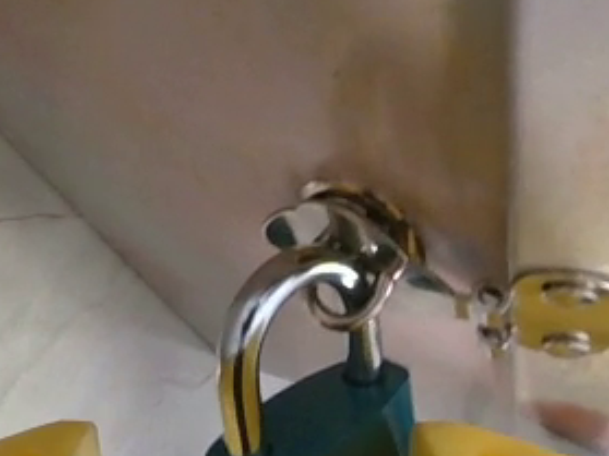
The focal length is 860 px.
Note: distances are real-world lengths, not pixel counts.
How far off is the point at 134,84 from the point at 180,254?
4.7 centimetres

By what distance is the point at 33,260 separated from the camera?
0.129 meters

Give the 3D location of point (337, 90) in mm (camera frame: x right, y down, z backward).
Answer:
(3, -14, -85)

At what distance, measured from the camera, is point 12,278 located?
12.6 cm

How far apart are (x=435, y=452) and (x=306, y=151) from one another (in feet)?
0.113

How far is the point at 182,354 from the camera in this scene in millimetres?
186

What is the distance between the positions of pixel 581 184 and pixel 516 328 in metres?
0.034

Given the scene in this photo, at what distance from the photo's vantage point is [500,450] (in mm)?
86

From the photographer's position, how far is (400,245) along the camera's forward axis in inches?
3.95

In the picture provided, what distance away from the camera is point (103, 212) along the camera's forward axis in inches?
5.18

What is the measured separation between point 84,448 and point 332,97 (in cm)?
4.3

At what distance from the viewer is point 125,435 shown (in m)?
0.172

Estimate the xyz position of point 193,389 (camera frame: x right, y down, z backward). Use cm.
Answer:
(-2.5, 3.6, -19.5)

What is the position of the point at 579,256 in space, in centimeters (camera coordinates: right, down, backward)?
(2.9, 0.3, -9.4)

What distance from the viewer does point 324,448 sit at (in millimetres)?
97

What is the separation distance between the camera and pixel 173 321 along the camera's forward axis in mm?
178
